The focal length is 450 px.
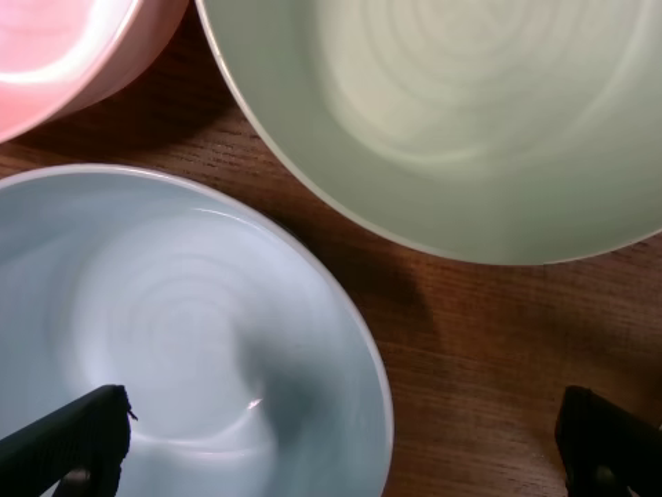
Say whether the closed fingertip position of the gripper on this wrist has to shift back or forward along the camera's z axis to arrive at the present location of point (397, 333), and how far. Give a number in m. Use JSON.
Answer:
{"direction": "forward", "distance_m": 0.049}

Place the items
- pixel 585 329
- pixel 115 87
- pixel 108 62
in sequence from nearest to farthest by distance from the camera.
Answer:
pixel 108 62 < pixel 115 87 < pixel 585 329

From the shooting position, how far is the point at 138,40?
0.309ft

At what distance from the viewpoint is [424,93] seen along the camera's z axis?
12.4 cm

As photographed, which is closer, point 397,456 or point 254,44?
point 254,44

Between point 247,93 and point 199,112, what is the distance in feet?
0.17

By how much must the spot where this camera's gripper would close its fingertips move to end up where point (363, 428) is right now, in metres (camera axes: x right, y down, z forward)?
(0.006, 0.013, 0.020)

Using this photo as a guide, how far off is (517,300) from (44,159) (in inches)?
5.94

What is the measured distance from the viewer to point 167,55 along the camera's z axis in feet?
0.41

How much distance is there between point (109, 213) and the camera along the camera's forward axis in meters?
0.13

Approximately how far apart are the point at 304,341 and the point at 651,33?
0.13m

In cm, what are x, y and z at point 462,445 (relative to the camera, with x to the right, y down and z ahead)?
(4.6, 6.8, 15.3)

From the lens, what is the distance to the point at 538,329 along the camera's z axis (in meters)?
0.14

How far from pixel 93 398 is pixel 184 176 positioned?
0.07m

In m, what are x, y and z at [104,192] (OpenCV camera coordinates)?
(-0.056, -0.014, 0.111)

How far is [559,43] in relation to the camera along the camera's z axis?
11.8 centimetres

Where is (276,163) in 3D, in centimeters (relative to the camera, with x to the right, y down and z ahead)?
(-1.6, -2.5, 13.2)

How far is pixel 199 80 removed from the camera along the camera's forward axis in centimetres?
12.8

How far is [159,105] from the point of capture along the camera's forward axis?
0.427ft

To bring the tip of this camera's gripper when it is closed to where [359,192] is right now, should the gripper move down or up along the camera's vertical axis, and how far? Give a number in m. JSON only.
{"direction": "up", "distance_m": 0.046}

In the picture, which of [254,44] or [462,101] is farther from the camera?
[462,101]

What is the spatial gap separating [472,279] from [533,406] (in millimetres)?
51

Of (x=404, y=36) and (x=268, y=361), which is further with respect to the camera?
(x=268, y=361)

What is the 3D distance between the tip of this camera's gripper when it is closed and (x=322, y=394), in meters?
0.05

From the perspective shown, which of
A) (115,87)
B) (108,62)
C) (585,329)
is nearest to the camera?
(108,62)

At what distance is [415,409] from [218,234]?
87 millimetres

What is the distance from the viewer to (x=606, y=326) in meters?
0.14
